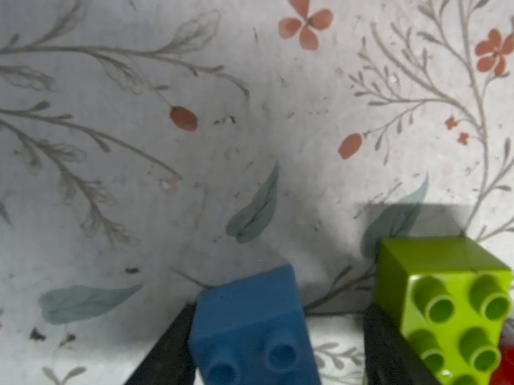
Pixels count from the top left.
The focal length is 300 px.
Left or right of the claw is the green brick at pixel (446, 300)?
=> right
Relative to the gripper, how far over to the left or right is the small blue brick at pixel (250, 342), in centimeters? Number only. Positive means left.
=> 0.8
